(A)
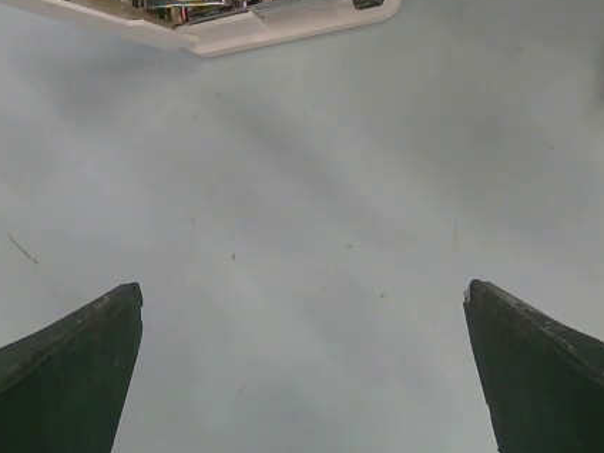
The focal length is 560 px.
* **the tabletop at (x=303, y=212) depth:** 10.0 inches
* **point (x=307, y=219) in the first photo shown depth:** 10.0 inches
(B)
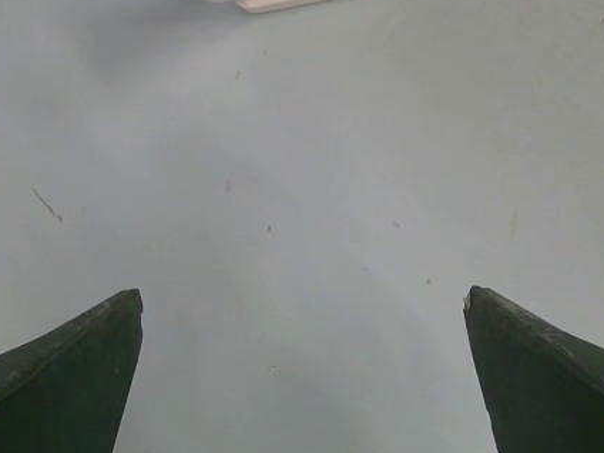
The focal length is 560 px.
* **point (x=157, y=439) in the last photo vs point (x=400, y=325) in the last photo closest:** Point (x=400, y=325) in the last photo
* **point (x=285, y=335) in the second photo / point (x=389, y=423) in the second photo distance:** 2.3 inches
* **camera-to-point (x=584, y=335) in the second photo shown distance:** 8.4 inches
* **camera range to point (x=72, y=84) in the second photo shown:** 11.1 inches
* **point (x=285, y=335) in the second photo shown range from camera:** 9.9 inches
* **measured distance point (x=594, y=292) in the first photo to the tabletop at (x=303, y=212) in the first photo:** 4.9 inches
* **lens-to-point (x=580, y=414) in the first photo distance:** 3.5 inches
